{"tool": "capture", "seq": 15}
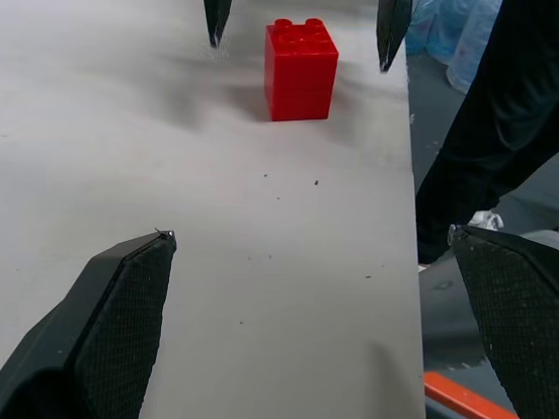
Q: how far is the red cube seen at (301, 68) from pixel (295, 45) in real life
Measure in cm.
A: 1.1 centimeters
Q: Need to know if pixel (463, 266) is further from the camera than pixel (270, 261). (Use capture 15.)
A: no
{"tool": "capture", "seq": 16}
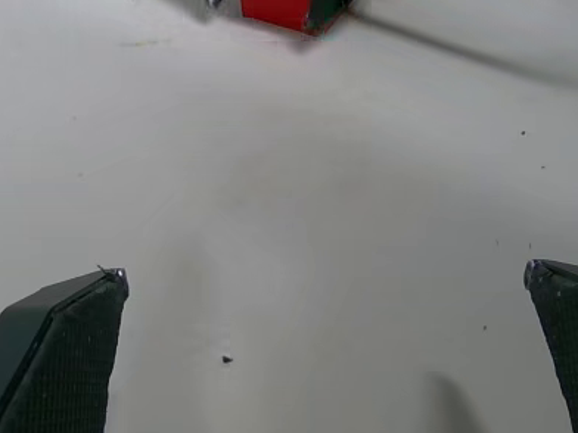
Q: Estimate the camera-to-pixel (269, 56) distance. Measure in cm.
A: 20.2 centimeters
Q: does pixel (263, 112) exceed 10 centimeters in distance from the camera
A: yes
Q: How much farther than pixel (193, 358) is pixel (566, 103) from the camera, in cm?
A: 5.5 centimeters
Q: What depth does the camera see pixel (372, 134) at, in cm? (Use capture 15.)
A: 22.5 centimeters
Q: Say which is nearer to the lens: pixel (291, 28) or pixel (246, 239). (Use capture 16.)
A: pixel (246, 239)
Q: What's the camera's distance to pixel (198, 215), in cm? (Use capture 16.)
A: 15.7 centimeters
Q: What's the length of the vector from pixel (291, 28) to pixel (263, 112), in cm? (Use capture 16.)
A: 4.5 centimeters
